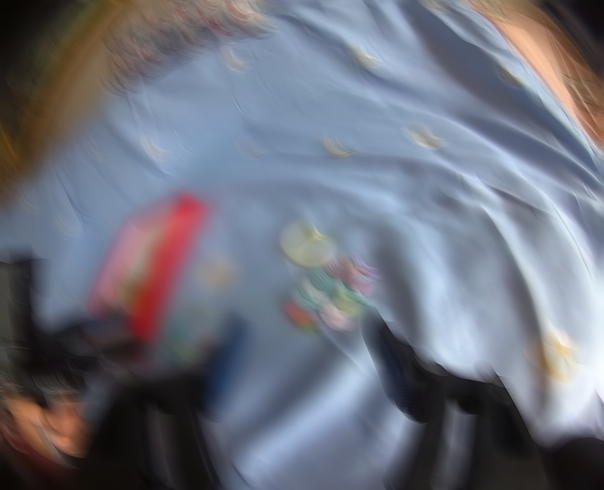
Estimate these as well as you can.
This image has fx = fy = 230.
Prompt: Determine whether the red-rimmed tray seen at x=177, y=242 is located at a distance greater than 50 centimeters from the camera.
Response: No.

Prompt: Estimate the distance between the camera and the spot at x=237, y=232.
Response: The camera is 29 centimeters from the spot at x=237, y=232.

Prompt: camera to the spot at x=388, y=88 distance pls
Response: About 36 centimeters from the camera.

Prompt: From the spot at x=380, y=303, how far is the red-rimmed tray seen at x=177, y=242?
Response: Best guess: 30 centimeters.

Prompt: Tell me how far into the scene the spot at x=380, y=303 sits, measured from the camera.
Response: Maybe 16 centimeters.

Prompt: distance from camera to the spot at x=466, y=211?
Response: 17 centimeters or so.

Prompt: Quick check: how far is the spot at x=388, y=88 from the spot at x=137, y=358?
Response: Approximately 61 centimeters.

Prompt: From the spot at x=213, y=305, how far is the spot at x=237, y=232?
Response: It's about 10 centimeters.

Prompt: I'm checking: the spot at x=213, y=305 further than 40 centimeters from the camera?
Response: No.

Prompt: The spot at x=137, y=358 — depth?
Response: It's roughly 20 centimeters from the lens.

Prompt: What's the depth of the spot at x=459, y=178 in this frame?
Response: Estimated at 19 centimeters.

